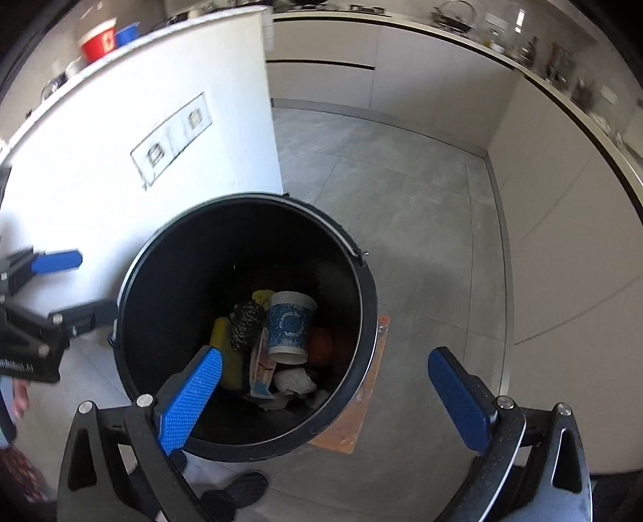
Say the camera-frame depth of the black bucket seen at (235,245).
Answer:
The black bucket seen at (235,245) is at a depth of 28.4 cm.
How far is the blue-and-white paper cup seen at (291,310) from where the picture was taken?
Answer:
From where the picture was taken, the blue-and-white paper cup seen at (291,310) is about 33.4 cm away.
